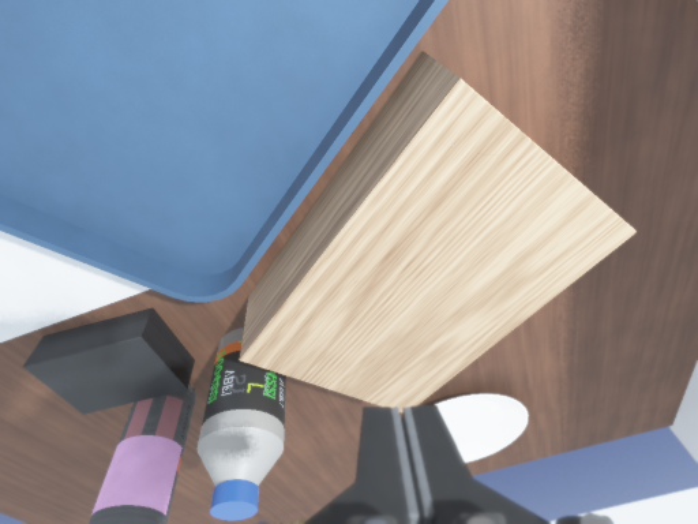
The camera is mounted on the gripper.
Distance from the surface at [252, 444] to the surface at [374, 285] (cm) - 14.1 cm
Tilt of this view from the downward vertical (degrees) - 38°
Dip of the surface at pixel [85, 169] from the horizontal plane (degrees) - 0°
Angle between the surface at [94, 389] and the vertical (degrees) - 90°
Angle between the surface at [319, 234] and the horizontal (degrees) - 90°
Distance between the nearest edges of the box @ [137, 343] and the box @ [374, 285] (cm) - 7.7 cm
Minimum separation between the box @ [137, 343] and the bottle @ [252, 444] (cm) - 2.3 cm
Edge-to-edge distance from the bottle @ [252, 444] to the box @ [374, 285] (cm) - 2.9 cm
